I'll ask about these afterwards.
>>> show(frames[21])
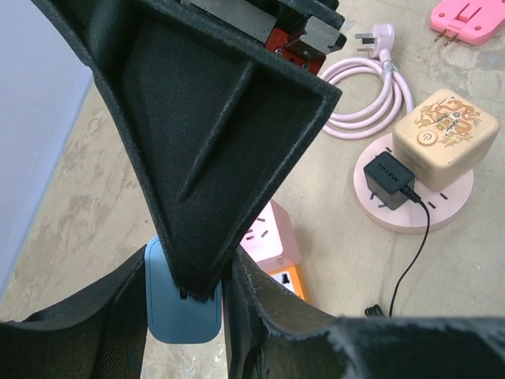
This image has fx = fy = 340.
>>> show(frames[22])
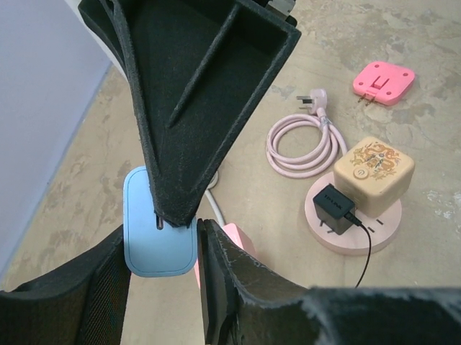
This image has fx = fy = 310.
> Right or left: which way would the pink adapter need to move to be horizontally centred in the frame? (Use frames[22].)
left
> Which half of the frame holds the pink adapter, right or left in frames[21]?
right
